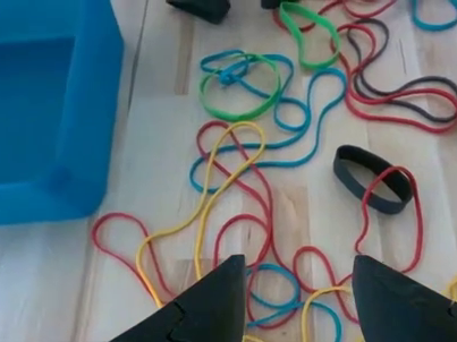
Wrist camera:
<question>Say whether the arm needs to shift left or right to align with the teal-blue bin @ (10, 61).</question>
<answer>left</answer>
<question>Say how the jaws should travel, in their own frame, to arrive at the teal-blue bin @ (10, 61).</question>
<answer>0.221 m to the left, 0.066 m up, 0.223 m forward</answer>
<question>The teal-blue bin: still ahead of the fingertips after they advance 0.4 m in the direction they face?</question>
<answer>no</answer>
